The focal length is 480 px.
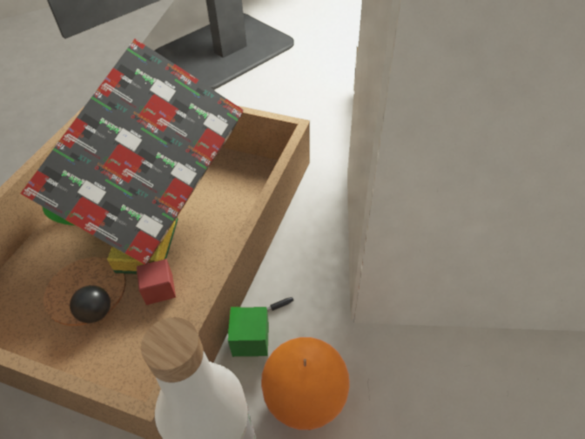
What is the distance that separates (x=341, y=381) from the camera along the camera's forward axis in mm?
413

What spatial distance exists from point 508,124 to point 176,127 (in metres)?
0.349

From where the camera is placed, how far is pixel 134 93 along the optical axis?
522 mm

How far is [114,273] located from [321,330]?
24.7 centimetres

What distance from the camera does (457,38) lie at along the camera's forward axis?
0.870 ft

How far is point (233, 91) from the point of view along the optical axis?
0.797 meters

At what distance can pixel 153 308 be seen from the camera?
20.89 inches

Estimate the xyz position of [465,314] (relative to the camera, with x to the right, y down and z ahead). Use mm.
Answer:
(177, 98, 490)

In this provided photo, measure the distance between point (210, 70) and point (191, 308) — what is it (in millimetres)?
456

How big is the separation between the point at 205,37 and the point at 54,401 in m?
0.673

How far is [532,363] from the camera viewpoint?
48.0 centimetres

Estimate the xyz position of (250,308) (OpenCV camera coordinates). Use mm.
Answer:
(-43, 91, 489)

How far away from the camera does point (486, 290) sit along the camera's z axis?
454 mm

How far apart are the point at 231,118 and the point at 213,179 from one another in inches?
5.30

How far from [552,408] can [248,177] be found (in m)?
0.440

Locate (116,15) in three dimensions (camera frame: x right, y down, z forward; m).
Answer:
(-0.253, -0.293, 0.696)

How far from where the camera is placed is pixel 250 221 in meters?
0.514

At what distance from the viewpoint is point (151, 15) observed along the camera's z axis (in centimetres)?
257.1
